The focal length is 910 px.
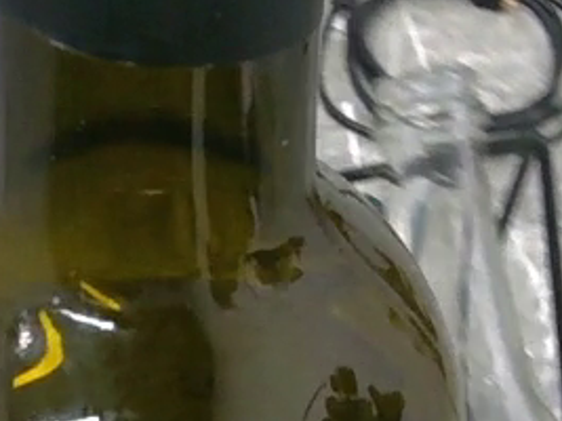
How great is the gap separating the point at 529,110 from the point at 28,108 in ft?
1.743

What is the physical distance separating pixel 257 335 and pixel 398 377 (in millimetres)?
19

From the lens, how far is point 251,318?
0.077m

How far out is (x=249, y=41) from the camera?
67 millimetres

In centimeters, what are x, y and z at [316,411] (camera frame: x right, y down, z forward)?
(0.3, 1.8, 8.0)

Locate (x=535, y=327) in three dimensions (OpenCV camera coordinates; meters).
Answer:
(0.135, 0.063, 0.493)

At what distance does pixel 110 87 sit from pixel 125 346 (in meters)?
0.021

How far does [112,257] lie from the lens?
74 mm

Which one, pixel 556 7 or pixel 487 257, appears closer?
pixel 487 257

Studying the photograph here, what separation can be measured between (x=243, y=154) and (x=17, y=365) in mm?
26

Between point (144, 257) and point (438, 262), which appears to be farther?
point (438, 262)

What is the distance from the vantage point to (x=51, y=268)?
75mm

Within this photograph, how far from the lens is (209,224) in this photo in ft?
0.244

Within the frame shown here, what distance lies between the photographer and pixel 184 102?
6.8 centimetres

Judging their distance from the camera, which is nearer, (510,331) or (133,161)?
(133,161)

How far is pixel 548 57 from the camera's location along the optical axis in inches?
23.81

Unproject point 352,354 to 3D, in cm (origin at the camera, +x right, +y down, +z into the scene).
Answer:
(0.7, 1.4, 8.5)

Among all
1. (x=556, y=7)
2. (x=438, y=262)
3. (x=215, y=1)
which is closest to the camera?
(x=215, y=1)

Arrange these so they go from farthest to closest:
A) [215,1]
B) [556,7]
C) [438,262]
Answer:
1. [556,7]
2. [438,262]
3. [215,1]

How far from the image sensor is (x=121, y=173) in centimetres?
7.1

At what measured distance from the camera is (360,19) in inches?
24.30

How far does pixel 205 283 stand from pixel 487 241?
212mm
